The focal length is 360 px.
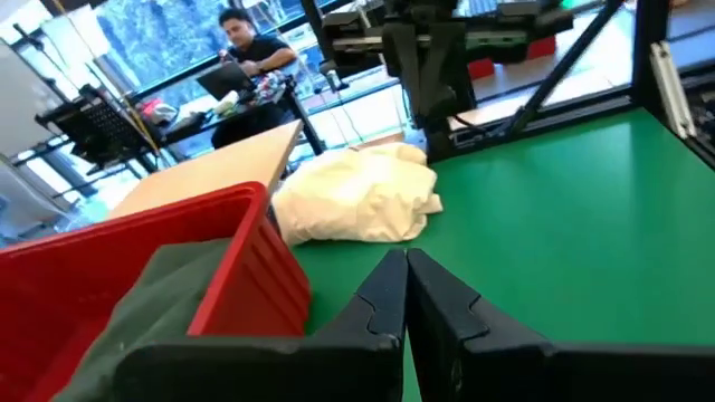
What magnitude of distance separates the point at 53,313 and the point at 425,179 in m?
0.70

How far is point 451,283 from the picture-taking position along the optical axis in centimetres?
8.1

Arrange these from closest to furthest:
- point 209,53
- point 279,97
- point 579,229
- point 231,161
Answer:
point 579,229 → point 231,161 → point 279,97 → point 209,53

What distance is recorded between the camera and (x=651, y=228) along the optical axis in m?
0.46

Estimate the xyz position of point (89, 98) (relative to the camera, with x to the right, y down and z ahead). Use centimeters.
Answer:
(-155.6, -60.9, 205.5)

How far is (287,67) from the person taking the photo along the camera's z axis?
8.008 ft

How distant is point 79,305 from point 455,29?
75.6cm

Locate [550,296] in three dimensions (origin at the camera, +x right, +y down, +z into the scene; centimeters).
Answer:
(23.5, 11.4, 44.6)

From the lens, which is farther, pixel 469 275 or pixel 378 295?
pixel 469 275

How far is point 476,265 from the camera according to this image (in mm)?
524

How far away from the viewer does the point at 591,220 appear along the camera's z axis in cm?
50.3

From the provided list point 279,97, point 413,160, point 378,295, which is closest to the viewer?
point 378,295

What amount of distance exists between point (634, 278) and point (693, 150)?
0.853ft

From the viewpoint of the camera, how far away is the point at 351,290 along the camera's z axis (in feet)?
1.90

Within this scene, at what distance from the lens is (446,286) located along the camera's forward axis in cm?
7.9

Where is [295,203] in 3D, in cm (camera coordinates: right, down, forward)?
(-12.2, -0.2, 67.8)

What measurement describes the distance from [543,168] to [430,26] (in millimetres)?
414

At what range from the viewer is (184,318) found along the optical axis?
1.328 ft

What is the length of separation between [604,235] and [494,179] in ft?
0.68

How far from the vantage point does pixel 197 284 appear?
44.5 centimetres

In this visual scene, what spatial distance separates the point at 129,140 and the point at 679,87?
8.197 ft

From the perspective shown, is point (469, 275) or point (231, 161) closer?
point (469, 275)

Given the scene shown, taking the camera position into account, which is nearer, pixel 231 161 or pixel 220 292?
pixel 220 292
